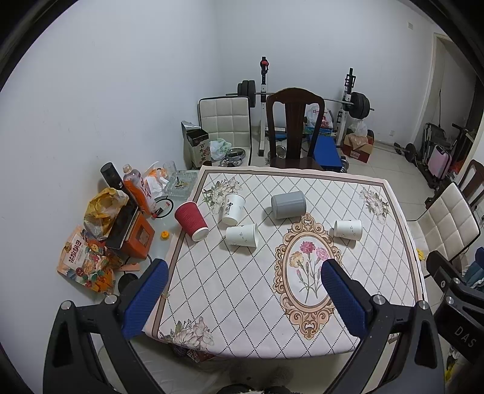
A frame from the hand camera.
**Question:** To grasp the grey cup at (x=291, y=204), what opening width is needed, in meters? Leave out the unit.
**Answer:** 0.077

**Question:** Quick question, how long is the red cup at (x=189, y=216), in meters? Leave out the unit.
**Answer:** 0.128

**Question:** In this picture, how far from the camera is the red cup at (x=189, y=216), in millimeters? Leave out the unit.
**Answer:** 567

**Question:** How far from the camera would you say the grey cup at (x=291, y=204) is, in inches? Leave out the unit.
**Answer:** 22.6

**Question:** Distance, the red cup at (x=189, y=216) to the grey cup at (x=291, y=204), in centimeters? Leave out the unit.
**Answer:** 32.5

